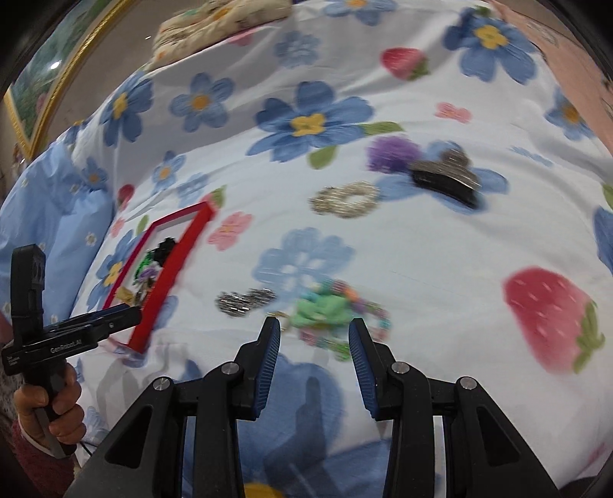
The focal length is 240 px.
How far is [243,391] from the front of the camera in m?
0.070

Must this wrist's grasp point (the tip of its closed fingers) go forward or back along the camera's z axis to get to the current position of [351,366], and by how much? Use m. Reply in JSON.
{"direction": "forward", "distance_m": 0.030}

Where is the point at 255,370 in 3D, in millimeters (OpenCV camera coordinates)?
(-21, 40, 79)

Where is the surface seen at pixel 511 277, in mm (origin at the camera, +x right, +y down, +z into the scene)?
(172, 13, 149)

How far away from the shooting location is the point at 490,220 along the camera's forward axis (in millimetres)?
188

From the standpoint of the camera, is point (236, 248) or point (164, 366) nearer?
point (164, 366)

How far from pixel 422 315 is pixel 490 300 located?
0.060m

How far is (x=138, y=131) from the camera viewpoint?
1.559 ft

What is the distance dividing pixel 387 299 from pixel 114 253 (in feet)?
2.372

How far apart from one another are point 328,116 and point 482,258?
1.440ft

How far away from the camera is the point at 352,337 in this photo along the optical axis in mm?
115

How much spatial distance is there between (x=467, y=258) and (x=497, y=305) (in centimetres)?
5.4

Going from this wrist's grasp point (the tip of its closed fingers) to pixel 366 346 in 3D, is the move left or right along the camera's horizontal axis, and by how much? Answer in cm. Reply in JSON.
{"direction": "right", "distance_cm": 2.2}

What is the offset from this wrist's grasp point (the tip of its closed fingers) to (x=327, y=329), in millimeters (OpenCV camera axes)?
(12, 17, 55)

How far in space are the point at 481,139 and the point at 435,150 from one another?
11.6 cm

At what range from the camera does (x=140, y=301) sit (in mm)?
327

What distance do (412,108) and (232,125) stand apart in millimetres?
427

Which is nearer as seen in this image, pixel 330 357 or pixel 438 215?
pixel 330 357

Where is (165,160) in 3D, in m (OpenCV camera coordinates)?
(-0.438, -0.306, 0.561)

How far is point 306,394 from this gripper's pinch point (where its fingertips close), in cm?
6.2

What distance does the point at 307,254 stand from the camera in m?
0.254

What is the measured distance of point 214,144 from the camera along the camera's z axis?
0.529m

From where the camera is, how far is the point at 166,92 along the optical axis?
1.363 ft

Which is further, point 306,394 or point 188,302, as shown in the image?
point 188,302

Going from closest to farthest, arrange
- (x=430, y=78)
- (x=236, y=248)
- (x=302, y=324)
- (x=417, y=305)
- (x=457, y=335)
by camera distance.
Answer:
1. (x=457, y=335)
2. (x=417, y=305)
3. (x=302, y=324)
4. (x=236, y=248)
5. (x=430, y=78)

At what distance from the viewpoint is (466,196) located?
0.673 feet

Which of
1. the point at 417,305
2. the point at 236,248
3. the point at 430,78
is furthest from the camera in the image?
the point at 430,78
